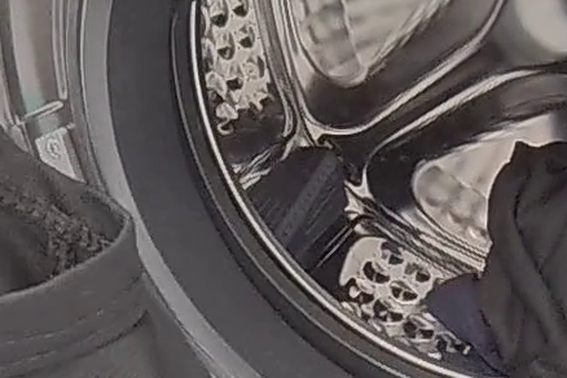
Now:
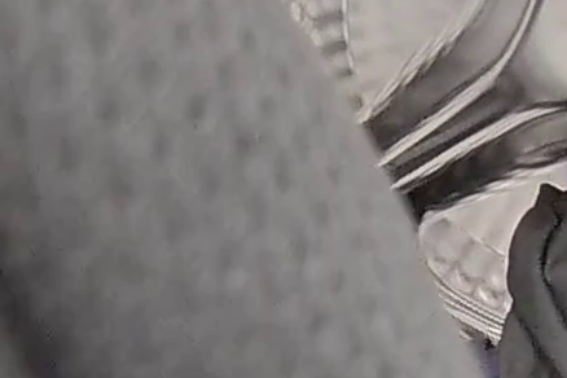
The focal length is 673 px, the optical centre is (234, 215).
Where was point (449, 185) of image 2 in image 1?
[441, 137]
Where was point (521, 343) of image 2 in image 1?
[499, 278]
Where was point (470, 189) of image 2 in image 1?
[460, 140]
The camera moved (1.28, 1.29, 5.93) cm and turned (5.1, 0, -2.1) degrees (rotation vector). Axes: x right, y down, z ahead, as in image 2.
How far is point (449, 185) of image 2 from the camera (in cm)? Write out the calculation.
Same point in image 1: (441, 137)
Lens distortion: small
Corrected for the turn = (441, 137) rotated by (-5.1, 0, 2.1) degrees = (441, 205)
Shift in y = 205 - 185 = 20 px
Pixels from centre = 205 - 215 = -10 px
Depth = (focal length · move down - pixels from centre · move ahead) / shift = (673 · 1.29 - (-10) · 5.93) / 20 = (868.17 - (-59.3)) / 20 = 927.47 / 20 = 46.4 cm
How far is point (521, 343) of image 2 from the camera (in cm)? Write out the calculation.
Same point in image 1: (499, 278)
Lens distortion: too large to triangulate
Depth by eye ≈ 28.8 cm
